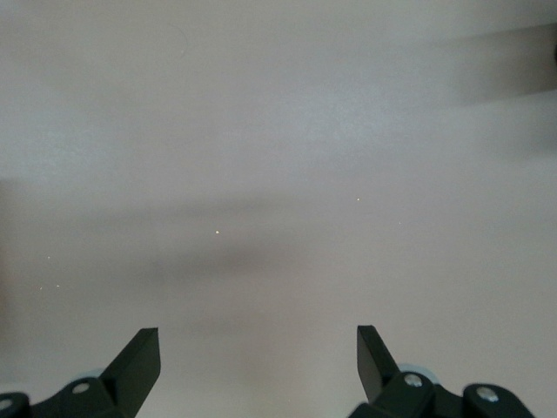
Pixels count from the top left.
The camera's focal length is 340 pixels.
**Question:** I'm checking: pixel (x=140, y=124) further than 0.3 metres from the camera?
**Answer:** Yes.

**Question:** Distance of pixel (x=38, y=50) relative to pixel (x=515, y=111)?
**Answer:** 0.779 metres.

**Question:** depth of pixel (x=38, y=50)
**Answer:** 0.546 metres.

**Question:** In this picture, how far from the camera is pixel (x=431, y=334)?
**Answer:** 0.603 metres.

**Question:** Verify: pixel (x=239, y=347) has smaller depth from the camera than pixel (x=414, y=80).
**Answer:** No.

**Question:** Quick one: depth of pixel (x=515, y=111)?
**Answer:** 0.533 metres.

